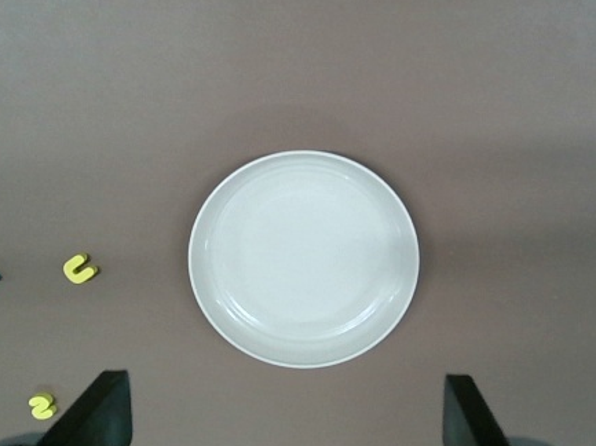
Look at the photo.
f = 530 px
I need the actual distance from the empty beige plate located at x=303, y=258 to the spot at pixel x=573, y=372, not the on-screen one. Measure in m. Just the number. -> 0.281
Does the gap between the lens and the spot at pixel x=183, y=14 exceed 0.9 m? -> No.
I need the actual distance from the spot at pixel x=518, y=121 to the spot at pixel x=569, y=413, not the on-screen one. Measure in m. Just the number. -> 0.292
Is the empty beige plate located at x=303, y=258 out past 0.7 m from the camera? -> No.
